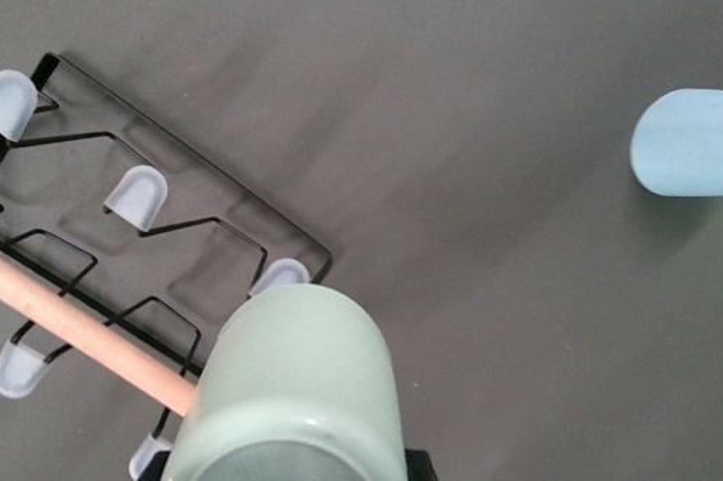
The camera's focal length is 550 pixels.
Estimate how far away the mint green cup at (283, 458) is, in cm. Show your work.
Physical size ≈ 5.3 cm
Opposite edges: (164, 472), (402, 445)
Apparent size = √((402 − 164)² + (472 − 445)²) = 240 px
Depth = focal length × physical size / apparent size = 550 × 5.3 / 240 = 12.1 cm
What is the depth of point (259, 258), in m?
0.394
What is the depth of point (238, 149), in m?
0.372
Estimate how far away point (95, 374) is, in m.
0.405
